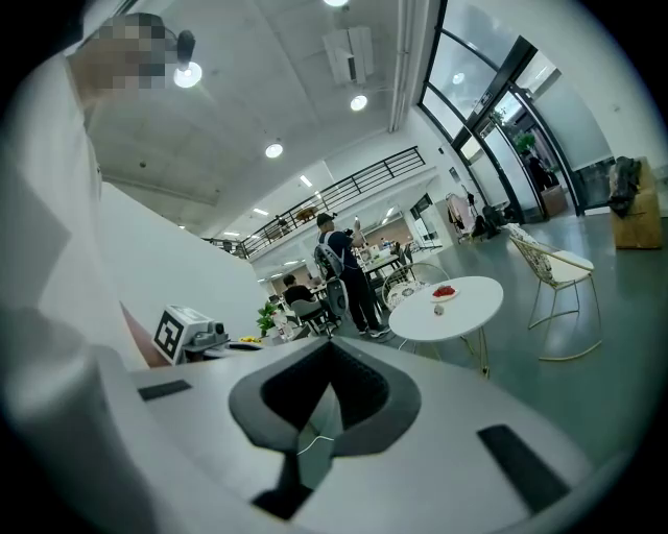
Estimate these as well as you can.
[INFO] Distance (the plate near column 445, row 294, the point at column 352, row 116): 5.93 m
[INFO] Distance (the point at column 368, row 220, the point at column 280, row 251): 3.46 m
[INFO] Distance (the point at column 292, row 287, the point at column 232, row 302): 1.35 m
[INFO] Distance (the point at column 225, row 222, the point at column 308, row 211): 3.53 m
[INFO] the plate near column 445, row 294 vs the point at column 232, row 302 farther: the point at column 232, row 302
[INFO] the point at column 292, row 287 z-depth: 2.48 m
